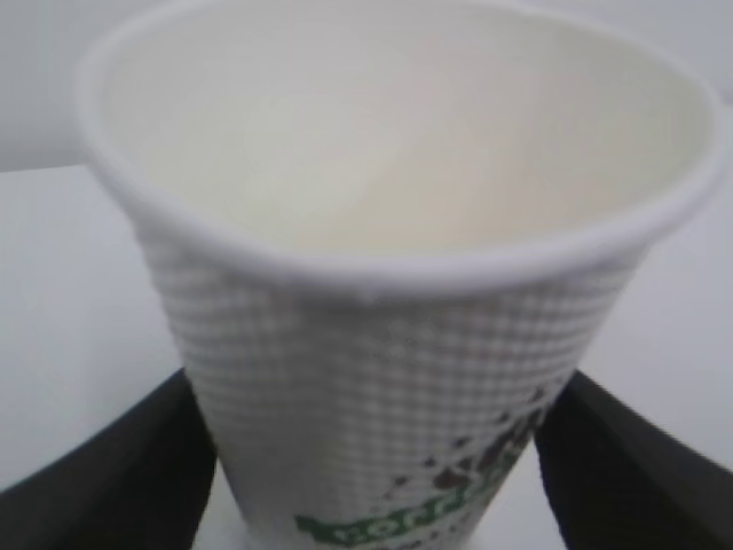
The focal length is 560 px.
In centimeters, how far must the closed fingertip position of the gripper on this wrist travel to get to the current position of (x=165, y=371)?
8.5

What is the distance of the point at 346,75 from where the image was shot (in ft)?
0.373

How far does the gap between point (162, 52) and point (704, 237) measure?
263mm

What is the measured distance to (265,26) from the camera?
0.319ft

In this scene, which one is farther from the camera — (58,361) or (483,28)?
(58,361)

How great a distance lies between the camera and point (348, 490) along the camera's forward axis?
74 mm

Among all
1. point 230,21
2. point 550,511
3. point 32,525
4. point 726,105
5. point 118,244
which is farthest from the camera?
point 726,105

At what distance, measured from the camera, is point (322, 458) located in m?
0.069

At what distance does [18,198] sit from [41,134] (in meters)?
0.060

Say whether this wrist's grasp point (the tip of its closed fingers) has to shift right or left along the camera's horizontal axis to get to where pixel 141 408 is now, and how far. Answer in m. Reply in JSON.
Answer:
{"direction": "left", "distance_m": 0.041}

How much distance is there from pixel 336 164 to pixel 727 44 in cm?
43.1

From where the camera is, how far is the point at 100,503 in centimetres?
7.1

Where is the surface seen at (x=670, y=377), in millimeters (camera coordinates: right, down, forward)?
(103, 41, 192)

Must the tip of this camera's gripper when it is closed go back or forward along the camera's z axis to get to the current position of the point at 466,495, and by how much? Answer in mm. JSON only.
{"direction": "back", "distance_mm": 35}

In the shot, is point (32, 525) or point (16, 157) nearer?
point (32, 525)

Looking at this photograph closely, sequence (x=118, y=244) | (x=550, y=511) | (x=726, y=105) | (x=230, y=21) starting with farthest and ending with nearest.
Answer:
(x=726, y=105) > (x=118, y=244) > (x=550, y=511) > (x=230, y=21)

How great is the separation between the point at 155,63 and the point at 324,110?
0.041 meters

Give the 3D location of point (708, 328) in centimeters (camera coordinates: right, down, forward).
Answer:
(12.9, 2.7, 21.4)

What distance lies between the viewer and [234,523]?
0.460 feet

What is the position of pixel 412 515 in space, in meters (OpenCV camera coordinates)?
(0.007, 0.037, 0.082)

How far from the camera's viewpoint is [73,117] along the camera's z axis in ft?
0.940

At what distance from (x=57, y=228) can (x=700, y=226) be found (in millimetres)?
288

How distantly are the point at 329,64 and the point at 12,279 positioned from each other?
15.5cm

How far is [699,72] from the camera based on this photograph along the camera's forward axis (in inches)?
16.95

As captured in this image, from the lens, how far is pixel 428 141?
0.125 meters

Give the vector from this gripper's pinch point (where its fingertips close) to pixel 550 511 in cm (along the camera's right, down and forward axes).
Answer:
(4.6, 3.2, 3.1)

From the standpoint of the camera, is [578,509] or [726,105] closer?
[578,509]
